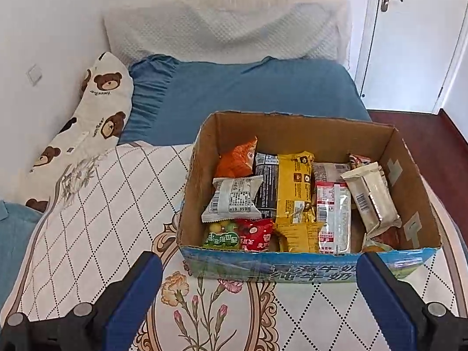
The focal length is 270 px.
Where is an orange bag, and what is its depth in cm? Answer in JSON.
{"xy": [236, 161], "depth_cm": 42.3}
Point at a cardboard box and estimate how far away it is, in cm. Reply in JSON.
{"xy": [300, 272], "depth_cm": 32.0}
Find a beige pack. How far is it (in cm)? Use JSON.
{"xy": [372, 196], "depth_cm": 38.3}
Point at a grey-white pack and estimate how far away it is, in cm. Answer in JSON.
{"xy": [232, 199], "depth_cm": 37.1}
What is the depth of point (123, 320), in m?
0.071
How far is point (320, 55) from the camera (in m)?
1.542
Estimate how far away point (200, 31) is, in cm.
141.8
